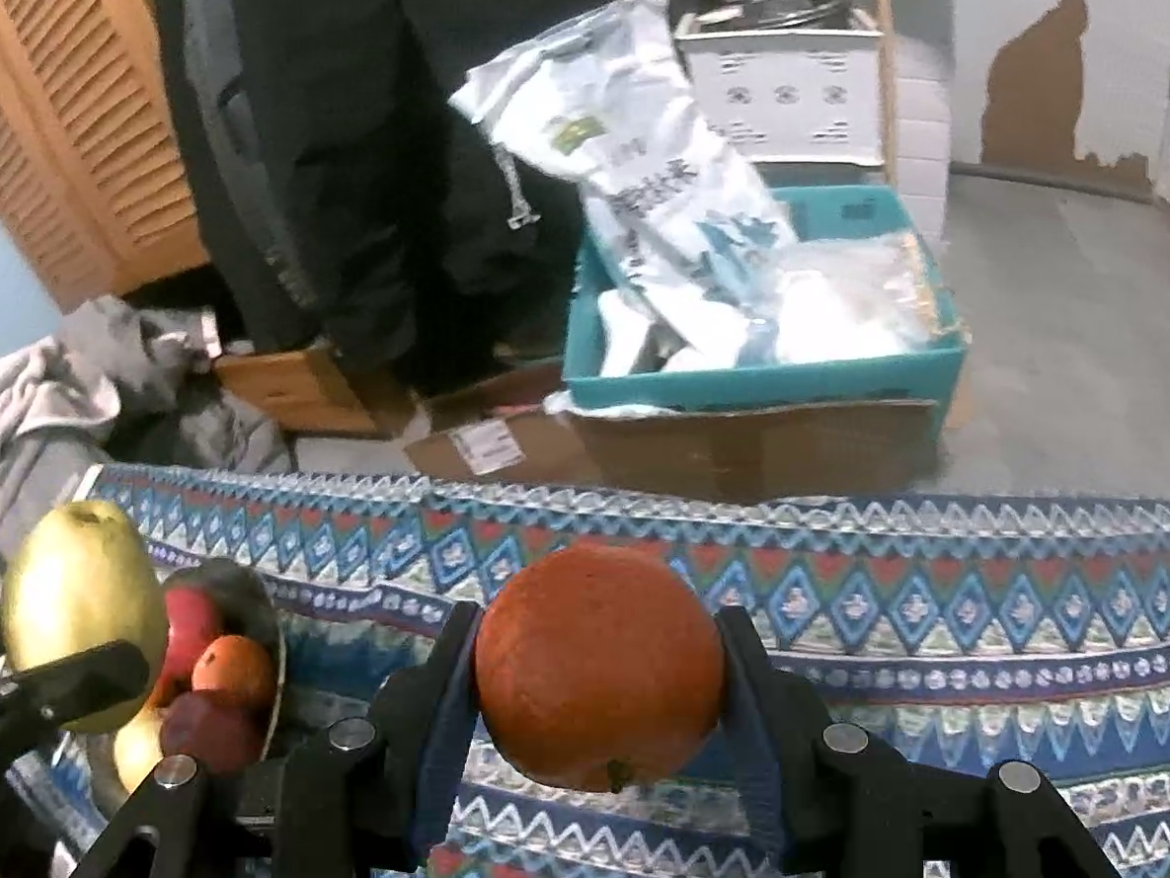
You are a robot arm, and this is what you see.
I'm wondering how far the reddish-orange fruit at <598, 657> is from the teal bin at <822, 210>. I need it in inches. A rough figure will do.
26 inches
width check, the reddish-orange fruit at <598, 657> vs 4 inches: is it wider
No.
